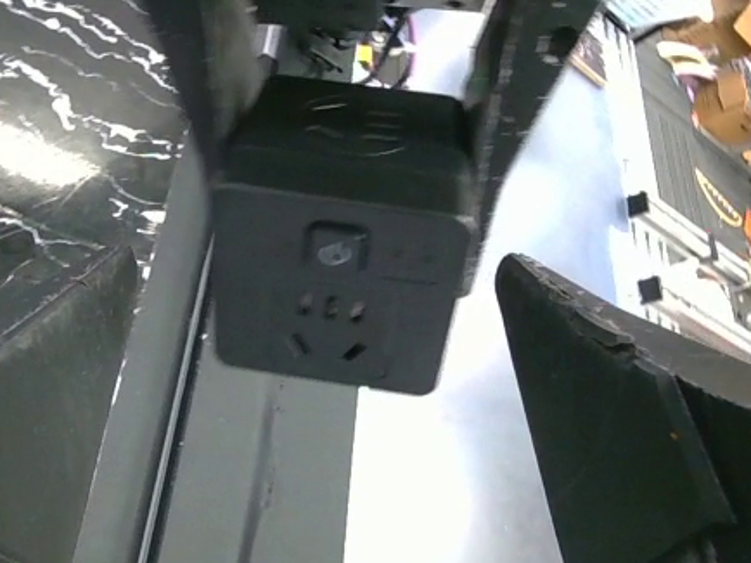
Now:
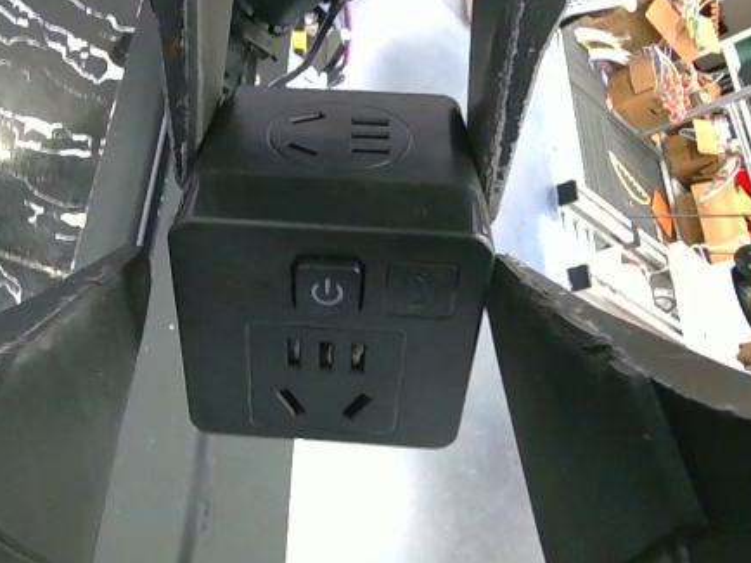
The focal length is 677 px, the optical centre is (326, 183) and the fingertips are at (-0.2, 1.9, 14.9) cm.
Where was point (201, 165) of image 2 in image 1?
[234, 141]
